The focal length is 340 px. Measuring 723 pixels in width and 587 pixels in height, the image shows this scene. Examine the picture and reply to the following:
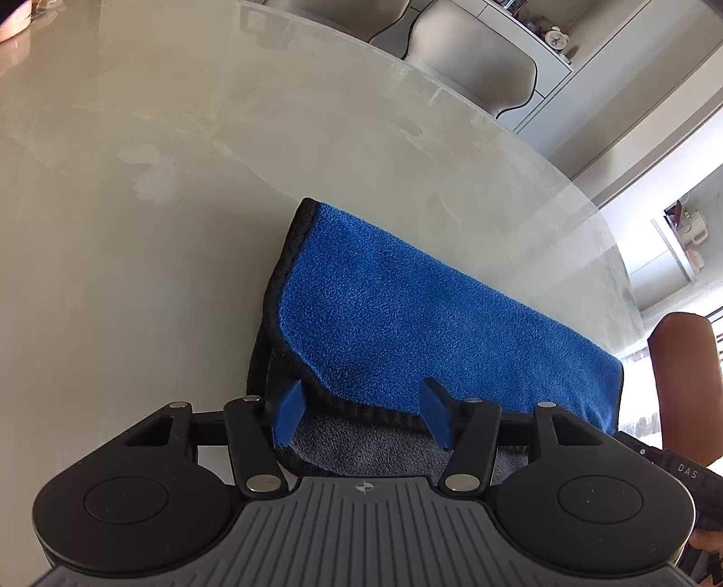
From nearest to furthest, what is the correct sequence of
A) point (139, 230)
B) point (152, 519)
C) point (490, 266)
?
point (152, 519) < point (139, 230) < point (490, 266)

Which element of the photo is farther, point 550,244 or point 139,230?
point 550,244

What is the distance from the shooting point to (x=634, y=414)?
0.334 meters

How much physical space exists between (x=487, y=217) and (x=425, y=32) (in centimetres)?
86.5

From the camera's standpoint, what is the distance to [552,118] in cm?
108.8

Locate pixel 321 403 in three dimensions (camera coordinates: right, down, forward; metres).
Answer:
(-0.021, 0.049, 0.161)

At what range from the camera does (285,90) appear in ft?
0.921

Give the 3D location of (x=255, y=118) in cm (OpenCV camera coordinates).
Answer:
(-9.1, -15.6, 24.4)

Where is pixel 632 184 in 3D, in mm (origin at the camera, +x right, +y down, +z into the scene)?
(1081, -482, 978)

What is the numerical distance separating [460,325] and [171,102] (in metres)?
0.292

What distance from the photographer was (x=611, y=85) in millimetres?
860

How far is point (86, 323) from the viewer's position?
0.417 ft

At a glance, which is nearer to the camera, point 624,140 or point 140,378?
point 140,378

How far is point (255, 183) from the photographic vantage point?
213mm

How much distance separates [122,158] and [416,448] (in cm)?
26.4

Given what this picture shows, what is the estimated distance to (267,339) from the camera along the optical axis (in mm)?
163

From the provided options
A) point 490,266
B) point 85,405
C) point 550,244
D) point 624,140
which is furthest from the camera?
point 624,140

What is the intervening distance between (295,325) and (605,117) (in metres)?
1.564

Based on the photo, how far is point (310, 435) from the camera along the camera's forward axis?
0.152 meters

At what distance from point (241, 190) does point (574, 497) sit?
22.9 cm

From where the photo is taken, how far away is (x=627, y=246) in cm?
141.1

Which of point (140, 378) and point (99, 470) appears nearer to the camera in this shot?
point (99, 470)

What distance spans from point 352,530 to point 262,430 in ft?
0.155
